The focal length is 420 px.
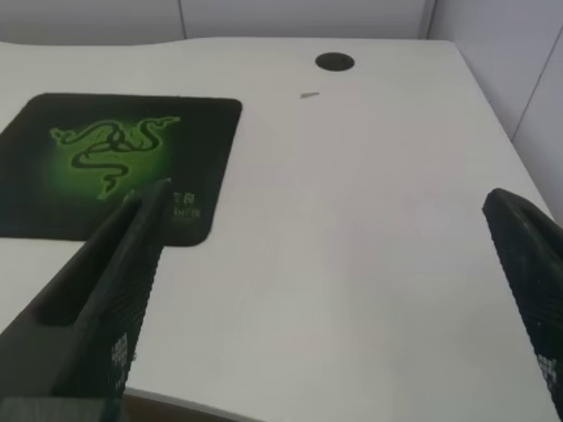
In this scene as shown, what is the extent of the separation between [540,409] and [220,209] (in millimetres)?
307

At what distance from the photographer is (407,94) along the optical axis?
0.57 m

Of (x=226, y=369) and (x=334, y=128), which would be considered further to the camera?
(x=334, y=128)

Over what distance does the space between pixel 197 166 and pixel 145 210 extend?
36.5cm

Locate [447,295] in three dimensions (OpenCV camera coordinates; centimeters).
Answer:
(13.8, 7.0, 34.4)

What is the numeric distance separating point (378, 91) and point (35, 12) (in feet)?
1.91

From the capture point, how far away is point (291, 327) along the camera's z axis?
32.8 centimetres

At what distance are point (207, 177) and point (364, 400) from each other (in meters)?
0.27

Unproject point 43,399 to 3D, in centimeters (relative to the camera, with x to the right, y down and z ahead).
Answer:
(-3.5, 2.8, 6.3)

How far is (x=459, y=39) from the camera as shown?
0.65 m

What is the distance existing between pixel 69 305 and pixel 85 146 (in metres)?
0.45

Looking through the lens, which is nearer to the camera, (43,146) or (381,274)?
(381,274)

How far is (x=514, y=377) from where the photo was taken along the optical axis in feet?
0.96

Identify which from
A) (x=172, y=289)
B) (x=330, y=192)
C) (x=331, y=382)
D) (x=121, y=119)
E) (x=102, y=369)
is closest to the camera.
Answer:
(x=102, y=369)

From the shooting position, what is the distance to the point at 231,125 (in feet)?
1.70

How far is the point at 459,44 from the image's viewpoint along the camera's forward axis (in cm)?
64.9

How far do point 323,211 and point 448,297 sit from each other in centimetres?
14.0

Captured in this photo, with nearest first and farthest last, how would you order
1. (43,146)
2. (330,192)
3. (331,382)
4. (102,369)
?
(102,369)
(331,382)
(330,192)
(43,146)

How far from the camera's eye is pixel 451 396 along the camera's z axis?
11.25 inches

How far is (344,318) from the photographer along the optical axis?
1.089ft

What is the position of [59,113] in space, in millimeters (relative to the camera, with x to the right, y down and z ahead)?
(-279, -122, 540)

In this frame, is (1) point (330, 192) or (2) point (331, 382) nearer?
(2) point (331, 382)

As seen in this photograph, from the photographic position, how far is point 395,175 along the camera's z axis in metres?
0.45
